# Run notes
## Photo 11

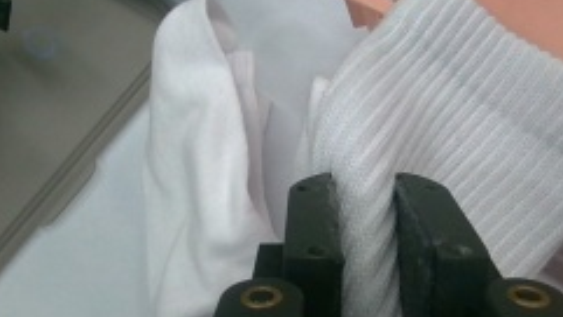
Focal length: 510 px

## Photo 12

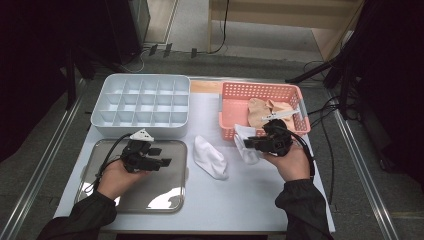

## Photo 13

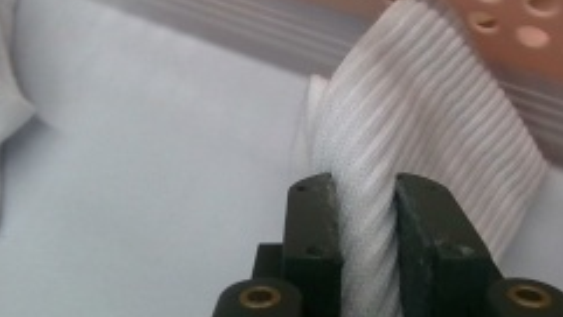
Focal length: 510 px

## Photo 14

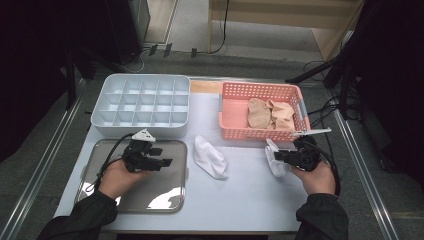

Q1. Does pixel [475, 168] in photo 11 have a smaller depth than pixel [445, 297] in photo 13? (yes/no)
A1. no

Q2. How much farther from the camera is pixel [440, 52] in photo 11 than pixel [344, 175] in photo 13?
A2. 2.3 cm

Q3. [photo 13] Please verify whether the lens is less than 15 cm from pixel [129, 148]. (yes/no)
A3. no

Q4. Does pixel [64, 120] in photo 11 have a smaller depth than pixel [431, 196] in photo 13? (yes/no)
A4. no

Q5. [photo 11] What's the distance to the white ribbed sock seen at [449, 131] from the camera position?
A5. 12.1 cm

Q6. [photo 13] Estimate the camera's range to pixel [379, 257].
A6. 9.5 cm

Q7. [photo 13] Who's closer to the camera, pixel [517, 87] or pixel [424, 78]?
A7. pixel [424, 78]

